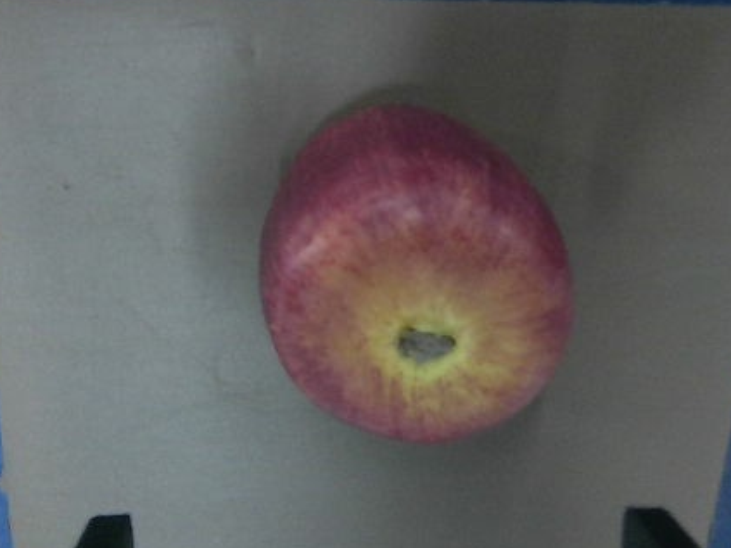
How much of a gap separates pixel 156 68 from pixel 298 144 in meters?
0.043

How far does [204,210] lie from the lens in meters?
0.224

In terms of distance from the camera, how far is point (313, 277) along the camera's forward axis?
0.171 metres

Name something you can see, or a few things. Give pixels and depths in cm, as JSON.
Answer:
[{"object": "red apple", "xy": [415, 274], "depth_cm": 17.0}]

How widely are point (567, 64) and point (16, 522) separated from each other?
0.220 m

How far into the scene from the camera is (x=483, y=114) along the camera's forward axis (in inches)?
8.70

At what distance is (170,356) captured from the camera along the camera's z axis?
240mm

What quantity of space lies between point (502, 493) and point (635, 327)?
0.069m

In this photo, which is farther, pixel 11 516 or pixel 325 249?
pixel 11 516

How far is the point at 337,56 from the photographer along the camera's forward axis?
212 millimetres

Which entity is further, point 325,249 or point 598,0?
point 598,0

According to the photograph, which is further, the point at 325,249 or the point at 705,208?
the point at 705,208

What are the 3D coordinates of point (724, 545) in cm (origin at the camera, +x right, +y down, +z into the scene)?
(12.0, 9.1, 28.1)

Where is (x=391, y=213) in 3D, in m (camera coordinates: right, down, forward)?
(0.005, -0.013, 0.168)

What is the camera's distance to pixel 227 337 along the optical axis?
239 millimetres

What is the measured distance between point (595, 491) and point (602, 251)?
0.083 m

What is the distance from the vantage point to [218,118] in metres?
0.215

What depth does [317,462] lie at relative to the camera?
257 millimetres
